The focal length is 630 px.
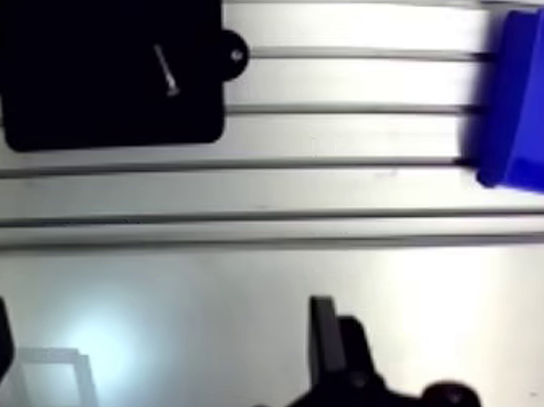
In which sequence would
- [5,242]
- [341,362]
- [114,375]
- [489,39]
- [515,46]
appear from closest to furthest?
1. [341,362]
2. [515,46]
3. [489,39]
4. [5,242]
5. [114,375]

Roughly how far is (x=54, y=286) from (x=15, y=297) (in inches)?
1.81

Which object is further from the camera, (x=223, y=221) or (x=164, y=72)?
(x=223, y=221)

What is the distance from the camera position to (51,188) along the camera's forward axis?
1.842ft

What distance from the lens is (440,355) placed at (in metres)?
0.62

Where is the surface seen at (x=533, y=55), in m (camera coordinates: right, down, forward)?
(0.211, -0.122, 0.464)

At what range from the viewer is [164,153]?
21.91 inches

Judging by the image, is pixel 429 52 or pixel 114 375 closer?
pixel 429 52

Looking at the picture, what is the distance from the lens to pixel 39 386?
617mm

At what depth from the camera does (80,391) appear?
0.62 m

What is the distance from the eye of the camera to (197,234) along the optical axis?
0.58 meters

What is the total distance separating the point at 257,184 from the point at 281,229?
51 mm

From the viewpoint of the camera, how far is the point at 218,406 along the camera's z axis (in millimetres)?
631

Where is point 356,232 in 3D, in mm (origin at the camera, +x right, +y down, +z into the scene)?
(80, 28, 589)

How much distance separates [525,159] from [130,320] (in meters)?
0.42

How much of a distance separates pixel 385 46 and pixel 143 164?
0.24 meters

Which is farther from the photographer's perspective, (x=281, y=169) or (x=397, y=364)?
(x=397, y=364)

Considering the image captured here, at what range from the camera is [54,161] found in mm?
554

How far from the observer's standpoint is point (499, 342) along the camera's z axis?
0.62 meters

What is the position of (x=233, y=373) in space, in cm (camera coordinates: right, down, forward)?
(-4.0, 17.4, 61.9)

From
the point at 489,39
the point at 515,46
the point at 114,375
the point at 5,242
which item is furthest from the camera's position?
the point at 114,375

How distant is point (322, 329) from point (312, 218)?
0.44m

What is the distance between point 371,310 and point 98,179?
0.957 feet
